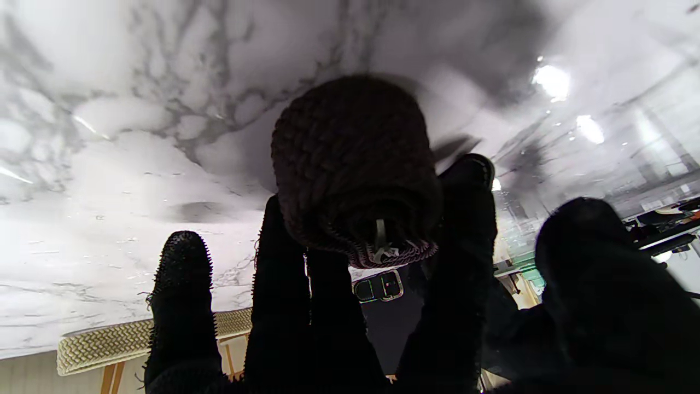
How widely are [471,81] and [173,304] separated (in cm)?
11.6

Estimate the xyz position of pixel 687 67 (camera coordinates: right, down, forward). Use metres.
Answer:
(0.151, -0.058, 0.127)

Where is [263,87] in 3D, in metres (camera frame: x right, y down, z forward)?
(-0.021, -0.030, 0.080)

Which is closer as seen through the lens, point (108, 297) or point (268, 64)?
point (268, 64)

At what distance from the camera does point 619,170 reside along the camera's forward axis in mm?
263

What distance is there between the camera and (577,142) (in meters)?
0.173

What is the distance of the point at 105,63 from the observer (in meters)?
0.063

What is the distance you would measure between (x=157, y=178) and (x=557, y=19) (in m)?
0.135

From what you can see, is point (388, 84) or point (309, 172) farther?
point (388, 84)

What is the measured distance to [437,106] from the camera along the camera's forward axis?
4.25 inches

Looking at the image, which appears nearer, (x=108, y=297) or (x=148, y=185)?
(x=148, y=185)

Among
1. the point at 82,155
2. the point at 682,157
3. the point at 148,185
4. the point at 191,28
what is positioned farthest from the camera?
the point at 682,157

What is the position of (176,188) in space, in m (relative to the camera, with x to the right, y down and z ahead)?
(-0.063, -0.005, 0.113)

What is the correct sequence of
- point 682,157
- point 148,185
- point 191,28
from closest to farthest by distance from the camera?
point 191,28 → point 148,185 → point 682,157

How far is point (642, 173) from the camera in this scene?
0.972 feet

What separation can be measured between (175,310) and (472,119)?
125mm

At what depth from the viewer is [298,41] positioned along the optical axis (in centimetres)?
7.0

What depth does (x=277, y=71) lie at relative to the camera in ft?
0.252

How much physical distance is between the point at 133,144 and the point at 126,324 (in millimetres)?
323

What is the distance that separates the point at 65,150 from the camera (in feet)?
0.270

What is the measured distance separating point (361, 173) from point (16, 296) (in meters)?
0.231

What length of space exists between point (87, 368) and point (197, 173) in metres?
0.336

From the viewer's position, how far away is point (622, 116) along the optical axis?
157 mm
